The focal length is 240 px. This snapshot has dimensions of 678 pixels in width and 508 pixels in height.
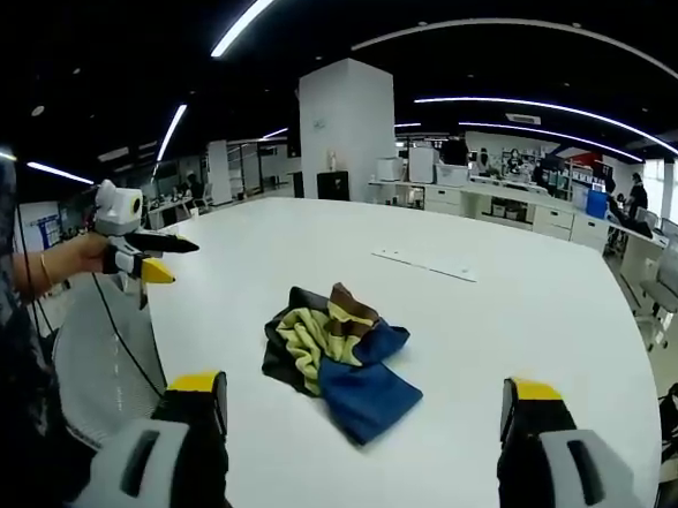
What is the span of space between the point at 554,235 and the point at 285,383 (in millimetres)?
2355

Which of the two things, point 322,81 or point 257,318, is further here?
point 322,81

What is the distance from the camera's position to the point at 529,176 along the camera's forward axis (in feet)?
13.255

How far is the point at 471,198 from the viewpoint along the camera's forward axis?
7.707 ft

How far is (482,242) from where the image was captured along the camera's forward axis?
2.292 ft

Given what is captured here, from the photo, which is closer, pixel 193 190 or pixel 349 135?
pixel 349 135

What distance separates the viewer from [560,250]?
23.44 inches

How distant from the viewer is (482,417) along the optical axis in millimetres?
191

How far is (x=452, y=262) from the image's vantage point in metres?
0.576

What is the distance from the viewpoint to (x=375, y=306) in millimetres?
427

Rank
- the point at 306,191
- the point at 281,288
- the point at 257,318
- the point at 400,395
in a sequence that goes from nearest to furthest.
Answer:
the point at 400,395 → the point at 257,318 → the point at 281,288 → the point at 306,191

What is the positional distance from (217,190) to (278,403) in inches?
261.13

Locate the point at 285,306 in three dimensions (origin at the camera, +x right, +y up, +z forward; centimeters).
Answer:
(-10.3, -10.0, 44.9)

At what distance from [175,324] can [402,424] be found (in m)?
0.447

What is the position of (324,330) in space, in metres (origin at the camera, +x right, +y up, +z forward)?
(-0.019, -0.095, 0.294)

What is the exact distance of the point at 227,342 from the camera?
35.4cm

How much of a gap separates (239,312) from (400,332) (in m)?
0.304

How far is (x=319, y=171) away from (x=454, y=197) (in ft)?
5.861

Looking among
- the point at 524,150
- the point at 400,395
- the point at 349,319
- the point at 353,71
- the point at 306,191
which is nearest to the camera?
the point at 400,395

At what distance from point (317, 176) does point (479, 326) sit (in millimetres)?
2832

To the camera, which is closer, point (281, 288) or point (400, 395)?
point (400, 395)

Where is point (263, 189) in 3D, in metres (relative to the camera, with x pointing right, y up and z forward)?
(-1.946, 1.656, 5.887)

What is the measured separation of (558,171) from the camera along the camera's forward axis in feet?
11.076
